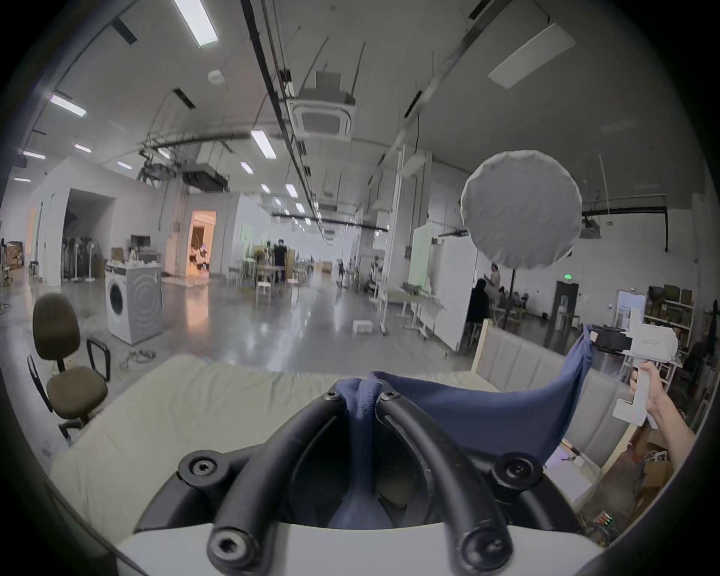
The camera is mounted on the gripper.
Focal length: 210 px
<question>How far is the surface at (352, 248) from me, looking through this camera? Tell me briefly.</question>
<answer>About 7.7 metres.</answer>
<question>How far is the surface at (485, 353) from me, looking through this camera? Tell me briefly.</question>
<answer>About 1.2 metres.</answer>
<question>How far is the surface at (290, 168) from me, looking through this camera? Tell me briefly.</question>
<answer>About 6.5 metres.</answer>
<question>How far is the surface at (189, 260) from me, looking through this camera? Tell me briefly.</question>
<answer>About 5.8 metres.</answer>
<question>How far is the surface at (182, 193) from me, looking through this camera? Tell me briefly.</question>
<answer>About 5.1 metres.</answer>
